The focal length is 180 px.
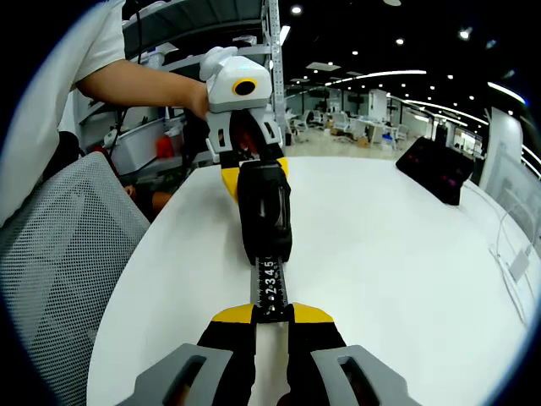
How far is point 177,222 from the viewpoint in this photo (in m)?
0.249

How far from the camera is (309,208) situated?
0.263 metres

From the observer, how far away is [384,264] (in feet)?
0.524

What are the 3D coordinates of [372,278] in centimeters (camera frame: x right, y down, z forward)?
(9.5, 6.2, 14.6)

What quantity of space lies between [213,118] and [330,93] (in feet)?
19.919

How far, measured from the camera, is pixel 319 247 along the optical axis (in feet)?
0.635

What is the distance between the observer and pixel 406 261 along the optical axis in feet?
0.512

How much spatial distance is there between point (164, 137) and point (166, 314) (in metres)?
1.251

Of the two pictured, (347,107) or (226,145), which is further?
(347,107)

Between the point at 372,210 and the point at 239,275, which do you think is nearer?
the point at 239,275

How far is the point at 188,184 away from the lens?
0.378 metres

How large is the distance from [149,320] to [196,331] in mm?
52

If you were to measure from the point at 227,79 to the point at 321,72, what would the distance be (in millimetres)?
6123

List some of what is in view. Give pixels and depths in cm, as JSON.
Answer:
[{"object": "blade", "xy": [271, 285], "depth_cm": 13.1}]

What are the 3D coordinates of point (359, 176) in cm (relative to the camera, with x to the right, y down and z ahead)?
(19.1, -8.5, 35.9)

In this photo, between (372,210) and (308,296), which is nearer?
(308,296)

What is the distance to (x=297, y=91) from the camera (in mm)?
4642

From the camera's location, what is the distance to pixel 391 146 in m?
3.359
